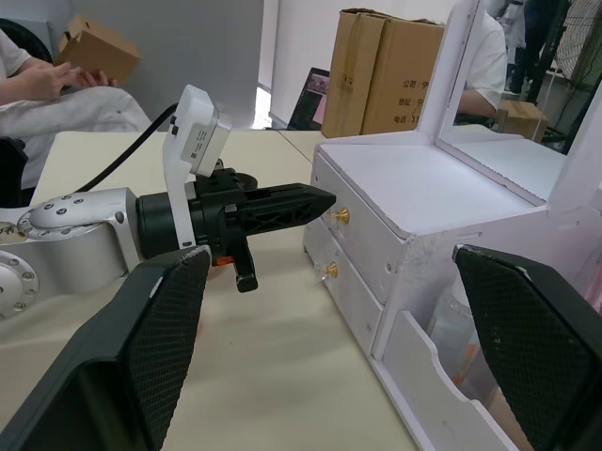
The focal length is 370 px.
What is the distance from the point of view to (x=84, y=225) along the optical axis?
0.220 metres

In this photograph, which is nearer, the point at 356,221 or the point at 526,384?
the point at 526,384

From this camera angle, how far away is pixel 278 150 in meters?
0.670

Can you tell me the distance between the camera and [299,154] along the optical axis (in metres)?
0.664

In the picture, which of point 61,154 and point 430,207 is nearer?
point 430,207

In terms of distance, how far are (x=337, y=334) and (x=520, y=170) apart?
199mm

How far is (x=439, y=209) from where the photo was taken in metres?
0.250

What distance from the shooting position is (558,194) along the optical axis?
247 mm

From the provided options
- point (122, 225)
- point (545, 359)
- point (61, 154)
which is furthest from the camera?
point (61, 154)

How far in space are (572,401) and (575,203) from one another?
0.247 metres

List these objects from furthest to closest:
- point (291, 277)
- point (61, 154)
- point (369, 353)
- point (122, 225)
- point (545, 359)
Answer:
1. point (61, 154)
2. point (291, 277)
3. point (369, 353)
4. point (122, 225)
5. point (545, 359)

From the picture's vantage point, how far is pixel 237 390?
0.248 metres

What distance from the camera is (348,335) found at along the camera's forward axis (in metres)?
0.303

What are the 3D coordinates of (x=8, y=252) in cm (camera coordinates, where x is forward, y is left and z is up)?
(20.7, 16.7, -1.7)

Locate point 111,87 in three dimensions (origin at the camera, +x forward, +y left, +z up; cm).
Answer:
(105.8, 55.3, 39.2)

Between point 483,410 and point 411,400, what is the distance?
5.8cm

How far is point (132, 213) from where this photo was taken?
234mm

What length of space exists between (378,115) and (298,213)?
40.6cm

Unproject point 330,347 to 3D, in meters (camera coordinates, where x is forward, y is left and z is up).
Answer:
(0.291, -0.023, -0.098)

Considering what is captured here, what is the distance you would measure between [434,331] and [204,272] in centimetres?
18.7

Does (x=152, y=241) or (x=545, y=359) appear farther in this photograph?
(x=152, y=241)

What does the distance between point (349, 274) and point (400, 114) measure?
1.372 ft

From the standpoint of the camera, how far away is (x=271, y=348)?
0.926 feet
